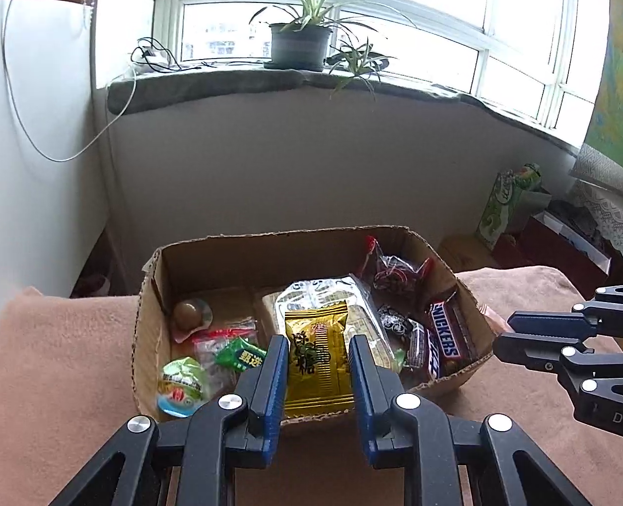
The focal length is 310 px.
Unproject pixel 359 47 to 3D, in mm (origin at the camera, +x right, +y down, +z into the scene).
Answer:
(91, -409, 500)

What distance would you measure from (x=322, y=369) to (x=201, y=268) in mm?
195

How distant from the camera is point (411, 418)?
0.069 metres

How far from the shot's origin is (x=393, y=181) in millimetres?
770

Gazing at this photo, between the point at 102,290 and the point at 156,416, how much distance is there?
60.0 cm

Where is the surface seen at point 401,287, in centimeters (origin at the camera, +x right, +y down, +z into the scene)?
(8.6, 3.3, 28.3)

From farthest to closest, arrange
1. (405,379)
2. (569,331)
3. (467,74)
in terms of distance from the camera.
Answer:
(467,74) → (405,379) → (569,331)

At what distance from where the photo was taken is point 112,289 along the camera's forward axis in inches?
26.65

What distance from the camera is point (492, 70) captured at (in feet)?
4.350

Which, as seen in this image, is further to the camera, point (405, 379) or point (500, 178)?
point (500, 178)

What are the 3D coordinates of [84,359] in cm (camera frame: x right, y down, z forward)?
(-21.0, 9.5, 21.1)

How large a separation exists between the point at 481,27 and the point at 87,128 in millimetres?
1877

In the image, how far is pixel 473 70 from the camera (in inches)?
52.57

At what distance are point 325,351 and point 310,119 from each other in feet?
1.996

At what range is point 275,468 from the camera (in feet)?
0.560

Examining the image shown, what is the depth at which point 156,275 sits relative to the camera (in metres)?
0.232

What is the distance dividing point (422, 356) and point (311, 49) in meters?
0.657

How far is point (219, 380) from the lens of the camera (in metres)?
0.192

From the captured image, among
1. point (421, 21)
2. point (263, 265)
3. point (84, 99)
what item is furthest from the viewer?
point (421, 21)

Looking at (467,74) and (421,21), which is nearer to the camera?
(421,21)

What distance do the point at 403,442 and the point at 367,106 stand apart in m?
0.695

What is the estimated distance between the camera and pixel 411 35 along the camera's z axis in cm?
118.5
